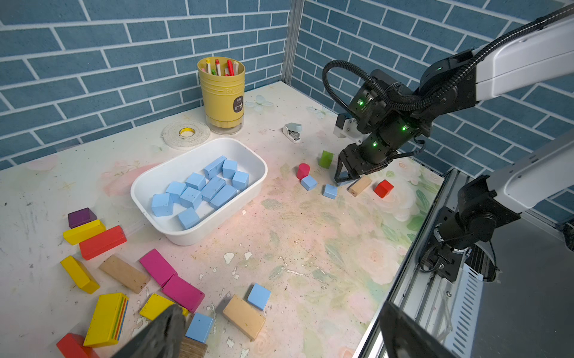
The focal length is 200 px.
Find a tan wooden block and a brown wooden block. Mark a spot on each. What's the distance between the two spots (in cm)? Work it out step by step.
Tan wooden block: at (240, 312), depth ≈ 29.5 cm
Brown wooden block: at (114, 266), depth ≈ 32.4 cm
Gap in the image plane ≈ 21.5 cm
Depth gap = 32.4 - 29.5 = 2.9 cm
Straight-line distance = √(gap in the image plane² + depth gap²) = √(21.5² + 2.9²) = 21.7 cm
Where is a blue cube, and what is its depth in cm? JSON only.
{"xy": [162, 202], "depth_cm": 37.9}
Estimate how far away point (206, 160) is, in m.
0.468
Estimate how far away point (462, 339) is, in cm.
34.9
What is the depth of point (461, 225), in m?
0.409
